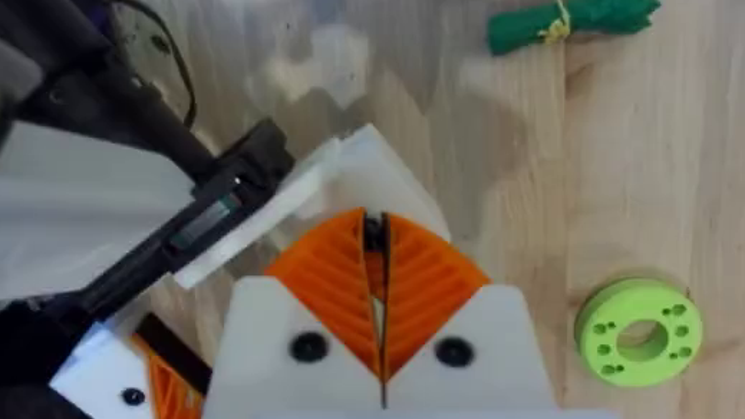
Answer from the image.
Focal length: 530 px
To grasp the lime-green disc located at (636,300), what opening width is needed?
around 9.1 centimeters
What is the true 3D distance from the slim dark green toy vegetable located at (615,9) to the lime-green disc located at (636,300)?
around 20.4 centimeters
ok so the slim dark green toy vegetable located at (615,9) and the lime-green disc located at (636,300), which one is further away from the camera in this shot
the lime-green disc
